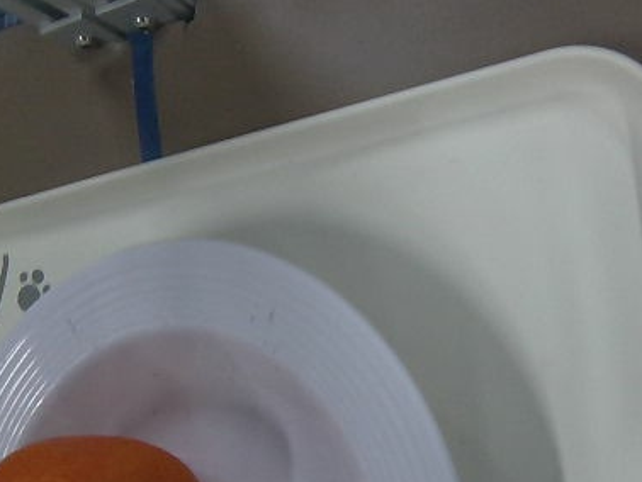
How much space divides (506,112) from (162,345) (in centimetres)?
14.4

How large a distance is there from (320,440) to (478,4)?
158 mm

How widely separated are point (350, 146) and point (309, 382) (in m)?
0.09

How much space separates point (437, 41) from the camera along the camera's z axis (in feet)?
0.91

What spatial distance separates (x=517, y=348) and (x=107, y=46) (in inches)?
8.92

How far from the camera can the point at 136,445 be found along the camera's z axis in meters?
0.27

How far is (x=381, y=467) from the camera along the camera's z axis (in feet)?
0.78

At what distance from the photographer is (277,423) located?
27.3 cm

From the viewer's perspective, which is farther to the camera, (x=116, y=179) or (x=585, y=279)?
(x=116, y=179)

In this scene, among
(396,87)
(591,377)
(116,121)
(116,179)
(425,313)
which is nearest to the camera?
(591,377)

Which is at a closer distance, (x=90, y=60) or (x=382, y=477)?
(x=382, y=477)

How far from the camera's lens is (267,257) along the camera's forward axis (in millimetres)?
269

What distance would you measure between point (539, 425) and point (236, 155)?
14.8 centimetres

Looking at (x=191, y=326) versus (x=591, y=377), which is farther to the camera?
(x=191, y=326)

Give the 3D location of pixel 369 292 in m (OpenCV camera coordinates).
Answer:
(0.017, 0.018, 0.273)

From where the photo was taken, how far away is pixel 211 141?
321mm

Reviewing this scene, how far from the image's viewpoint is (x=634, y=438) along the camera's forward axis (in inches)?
8.70

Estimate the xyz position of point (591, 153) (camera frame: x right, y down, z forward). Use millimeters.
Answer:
(84, -27, 243)

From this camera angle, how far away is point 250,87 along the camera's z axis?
0.32 m

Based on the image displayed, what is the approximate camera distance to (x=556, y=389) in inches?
9.25

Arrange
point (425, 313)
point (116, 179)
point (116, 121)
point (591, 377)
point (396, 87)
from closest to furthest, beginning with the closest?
point (591, 377), point (425, 313), point (396, 87), point (116, 179), point (116, 121)

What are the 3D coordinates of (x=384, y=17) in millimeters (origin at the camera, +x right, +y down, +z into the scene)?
(23, -80, 291)

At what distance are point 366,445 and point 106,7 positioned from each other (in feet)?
0.68
